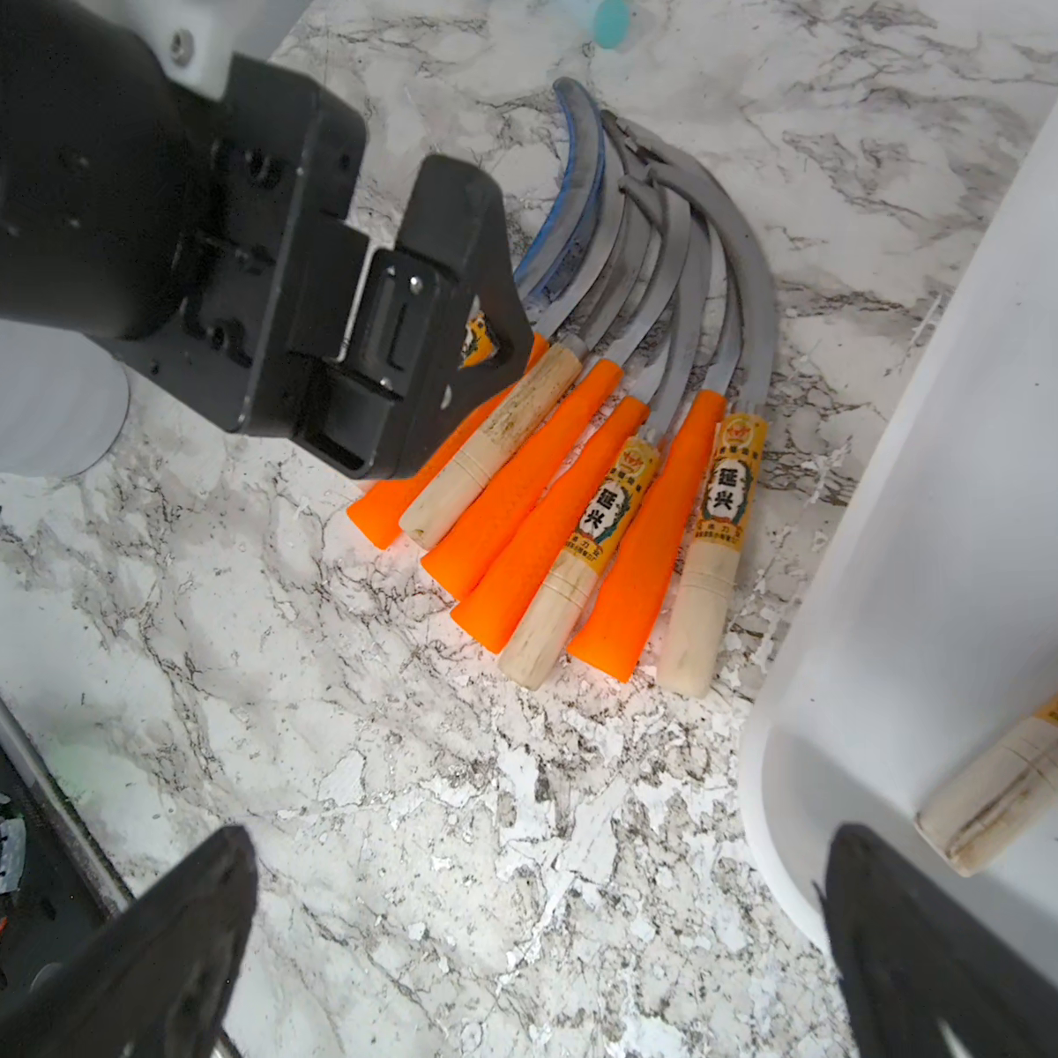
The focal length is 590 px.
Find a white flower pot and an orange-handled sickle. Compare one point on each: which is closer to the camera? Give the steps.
White flower pot: pixel (35, 416), depth ≈ 35.3 cm
Orange-handled sickle: pixel (611, 641), depth ≈ 27.9 cm
Depths: 27.9 < 35.3
Answer: orange-handled sickle
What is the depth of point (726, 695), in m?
0.275
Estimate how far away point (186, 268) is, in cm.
12.4
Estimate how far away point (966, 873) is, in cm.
21.9
